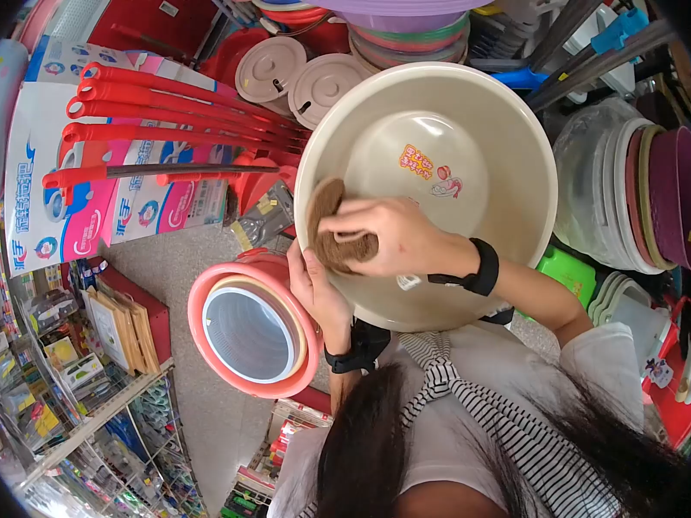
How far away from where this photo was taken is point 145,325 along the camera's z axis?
910 millimetres

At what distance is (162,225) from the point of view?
24.54 inches

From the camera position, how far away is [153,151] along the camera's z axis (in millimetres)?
453

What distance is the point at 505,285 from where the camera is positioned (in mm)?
236

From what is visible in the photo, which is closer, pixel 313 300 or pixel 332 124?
pixel 332 124

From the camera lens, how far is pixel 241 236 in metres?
0.92

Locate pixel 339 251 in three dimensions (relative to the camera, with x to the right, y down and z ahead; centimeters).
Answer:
(-0.6, -0.8, 25.9)

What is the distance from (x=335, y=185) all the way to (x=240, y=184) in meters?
0.68

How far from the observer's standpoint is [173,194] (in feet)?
1.96

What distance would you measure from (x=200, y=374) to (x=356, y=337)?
124.9 cm

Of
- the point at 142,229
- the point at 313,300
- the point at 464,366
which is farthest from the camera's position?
the point at 142,229

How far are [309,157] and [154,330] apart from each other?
1249mm

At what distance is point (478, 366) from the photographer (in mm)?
218

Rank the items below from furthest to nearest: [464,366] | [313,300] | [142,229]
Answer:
[142,229]
[313,300]
[464,366]

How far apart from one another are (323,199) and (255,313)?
0.57 metres

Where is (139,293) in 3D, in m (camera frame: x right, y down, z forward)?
(-1.117, 0.191, 1.106)

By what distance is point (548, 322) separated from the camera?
0.24 metres

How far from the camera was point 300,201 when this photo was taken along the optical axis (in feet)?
0.90

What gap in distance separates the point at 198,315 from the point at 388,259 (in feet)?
1.68

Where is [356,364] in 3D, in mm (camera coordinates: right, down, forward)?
(14, 136, 321)

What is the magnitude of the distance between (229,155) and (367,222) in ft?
2.55

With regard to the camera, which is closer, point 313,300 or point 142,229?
point 313,300
